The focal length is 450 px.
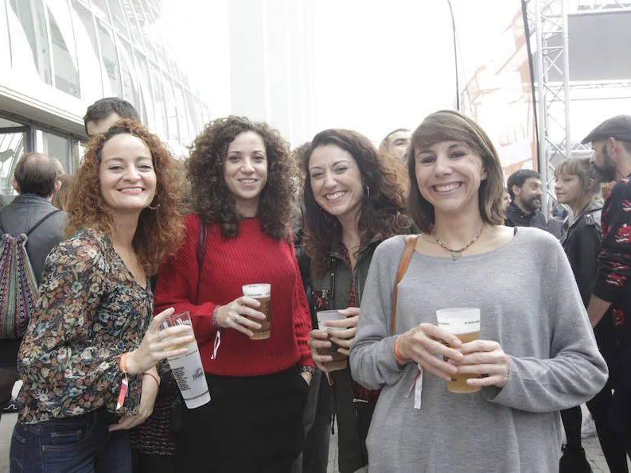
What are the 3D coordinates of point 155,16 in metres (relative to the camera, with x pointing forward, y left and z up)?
(17.37, 6.23, 8.59)

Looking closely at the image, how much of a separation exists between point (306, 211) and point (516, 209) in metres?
4.18

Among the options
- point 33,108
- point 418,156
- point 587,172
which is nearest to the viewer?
point 418,156

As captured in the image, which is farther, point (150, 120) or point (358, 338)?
point (150, 120)

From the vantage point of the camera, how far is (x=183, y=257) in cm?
222

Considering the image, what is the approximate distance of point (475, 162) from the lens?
1.66m

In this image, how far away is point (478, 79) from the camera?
774 centimetres

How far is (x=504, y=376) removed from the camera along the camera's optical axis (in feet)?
4.33

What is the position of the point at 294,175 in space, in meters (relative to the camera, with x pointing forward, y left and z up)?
(2.74, 0.13, 0.37)

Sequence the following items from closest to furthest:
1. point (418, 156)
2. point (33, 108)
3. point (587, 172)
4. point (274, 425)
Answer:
1. point (418, 156)
2. point (274, 425)
3. point (587, 172)
4. point (33, 108)

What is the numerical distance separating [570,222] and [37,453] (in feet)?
14.5

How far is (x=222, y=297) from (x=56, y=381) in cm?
82

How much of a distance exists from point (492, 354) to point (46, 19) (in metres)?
11.0

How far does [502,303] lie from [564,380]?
0.95ft

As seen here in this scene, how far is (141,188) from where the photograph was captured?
1972mm

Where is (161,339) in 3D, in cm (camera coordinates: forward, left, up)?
(161, 56, -37)

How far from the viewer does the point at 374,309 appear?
67.6 inches

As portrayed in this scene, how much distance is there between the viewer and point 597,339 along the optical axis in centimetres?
316

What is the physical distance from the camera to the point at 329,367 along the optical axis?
6.76ft

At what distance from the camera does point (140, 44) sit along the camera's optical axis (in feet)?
49.2

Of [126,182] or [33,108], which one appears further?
[33,108]

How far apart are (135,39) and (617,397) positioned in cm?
1614

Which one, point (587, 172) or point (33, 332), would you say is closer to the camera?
point (33, 332)
